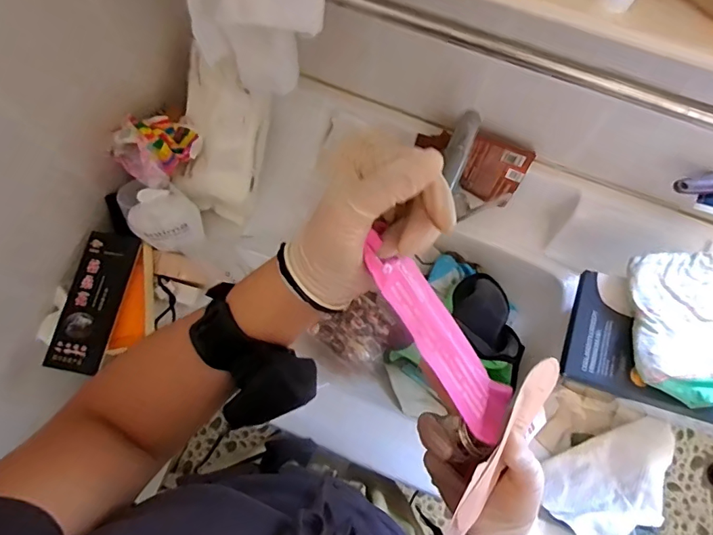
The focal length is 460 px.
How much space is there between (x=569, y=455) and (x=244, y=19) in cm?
63.9

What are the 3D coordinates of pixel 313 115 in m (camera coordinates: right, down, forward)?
(-0.067, -0.233, 0.707)

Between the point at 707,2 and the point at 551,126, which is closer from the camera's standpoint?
the point at 707,2

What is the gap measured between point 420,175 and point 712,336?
47.4 cm

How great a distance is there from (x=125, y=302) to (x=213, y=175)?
0.200 metres

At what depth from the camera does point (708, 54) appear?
1.118ft

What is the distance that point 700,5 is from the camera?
333mm

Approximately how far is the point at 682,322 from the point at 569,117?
28.2 centimetres

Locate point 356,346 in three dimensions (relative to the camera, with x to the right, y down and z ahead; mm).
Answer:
(0, 116, 678)

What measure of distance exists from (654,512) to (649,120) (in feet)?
1.516

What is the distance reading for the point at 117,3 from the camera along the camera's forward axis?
55.6cm

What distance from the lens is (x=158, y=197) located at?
544 millimetres

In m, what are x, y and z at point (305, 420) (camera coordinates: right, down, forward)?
(-0.071, 0.210, 0.636)

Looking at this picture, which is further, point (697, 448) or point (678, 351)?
point (697, 448)

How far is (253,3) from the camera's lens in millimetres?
459

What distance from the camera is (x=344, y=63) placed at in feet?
2.167

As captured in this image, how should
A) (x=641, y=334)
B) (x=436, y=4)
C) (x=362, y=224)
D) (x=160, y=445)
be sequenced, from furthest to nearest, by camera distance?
(x=641, y=334), (x=436, y=4), (x=160, y=445), (x=362, y=224)

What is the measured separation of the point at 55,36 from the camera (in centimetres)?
50.4

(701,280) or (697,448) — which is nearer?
(701,280)

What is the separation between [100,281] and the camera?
23.01 inches

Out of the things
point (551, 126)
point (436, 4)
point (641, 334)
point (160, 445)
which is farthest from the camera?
point (551, 126)

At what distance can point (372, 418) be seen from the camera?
2.137ft

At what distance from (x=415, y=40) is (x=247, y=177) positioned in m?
0.301
